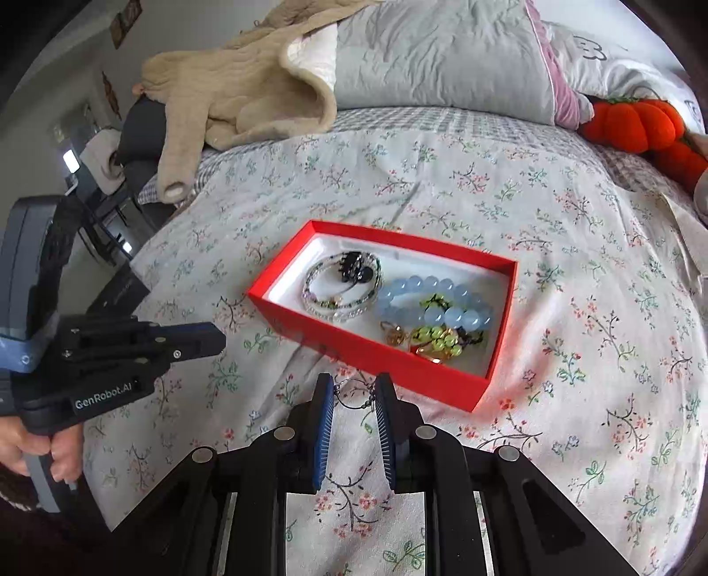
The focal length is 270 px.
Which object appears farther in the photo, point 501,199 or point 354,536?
point 501,199

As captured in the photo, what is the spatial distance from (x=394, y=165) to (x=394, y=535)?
0.437 meters

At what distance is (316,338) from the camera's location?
0.634ft

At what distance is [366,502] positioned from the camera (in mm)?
142

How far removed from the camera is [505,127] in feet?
1.289

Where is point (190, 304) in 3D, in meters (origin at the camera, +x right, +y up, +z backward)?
(-0.200, 0.010, -0.287)

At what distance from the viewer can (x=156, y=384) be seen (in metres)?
0.234

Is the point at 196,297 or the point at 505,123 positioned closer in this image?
the point at 196,297

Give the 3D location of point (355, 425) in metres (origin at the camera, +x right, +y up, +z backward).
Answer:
(0.000, -0.076, -0.173)

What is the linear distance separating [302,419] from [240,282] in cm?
24.2

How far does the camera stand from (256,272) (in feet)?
0.951

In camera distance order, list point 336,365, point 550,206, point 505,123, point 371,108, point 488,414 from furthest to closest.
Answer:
point 371,108 → point 505,123 → point 550,206 → point 336,365 → point 488,414

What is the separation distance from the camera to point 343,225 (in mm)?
221

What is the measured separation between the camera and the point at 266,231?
346mm

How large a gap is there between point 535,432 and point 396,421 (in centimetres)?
13.2

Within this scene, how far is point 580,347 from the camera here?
0.537ft

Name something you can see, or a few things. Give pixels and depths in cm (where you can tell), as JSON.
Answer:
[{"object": "thin beaded bracelet", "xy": [327, 305]}, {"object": "blue bead bracelet", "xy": [443, 305]}, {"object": "black hair clip", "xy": [354, 267], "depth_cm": 19.8}, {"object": "red box", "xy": [354, 349], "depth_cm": 17.2}, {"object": "beige blanket", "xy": [248, 88], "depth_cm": 64.8}]

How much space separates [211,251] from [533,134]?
615 millimetres
